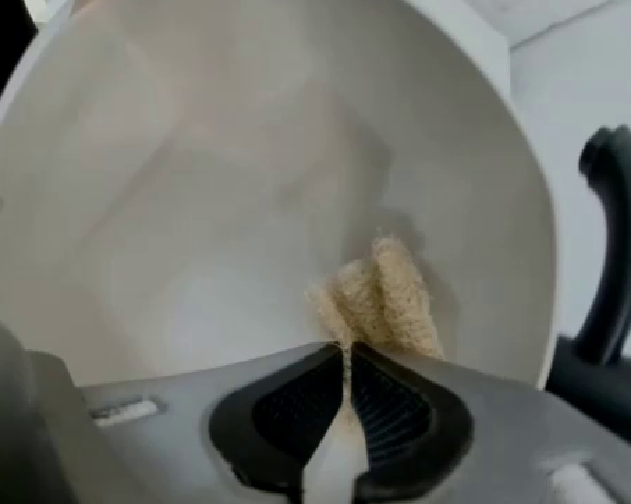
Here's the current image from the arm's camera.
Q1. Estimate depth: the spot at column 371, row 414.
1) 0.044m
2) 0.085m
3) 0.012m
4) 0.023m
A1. 2)

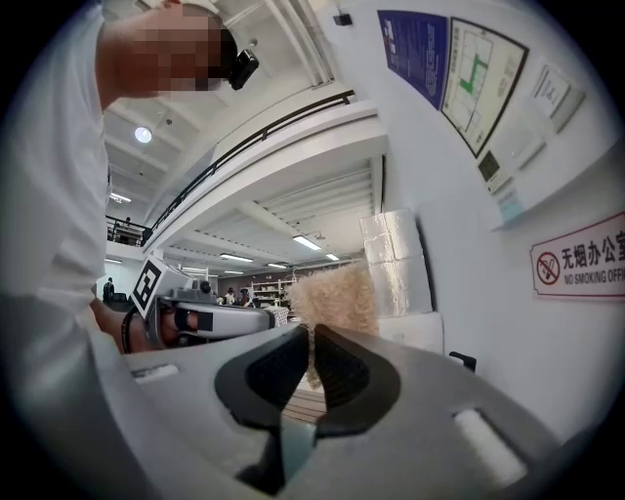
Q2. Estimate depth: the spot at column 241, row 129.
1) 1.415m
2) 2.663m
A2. 2)

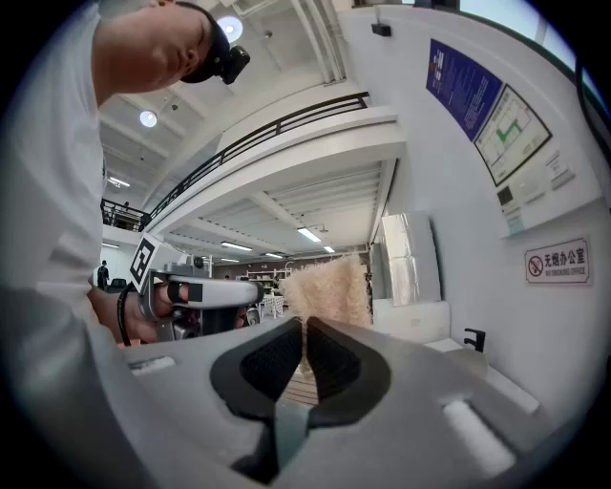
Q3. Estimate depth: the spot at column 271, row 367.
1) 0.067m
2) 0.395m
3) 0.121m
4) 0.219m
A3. 1)

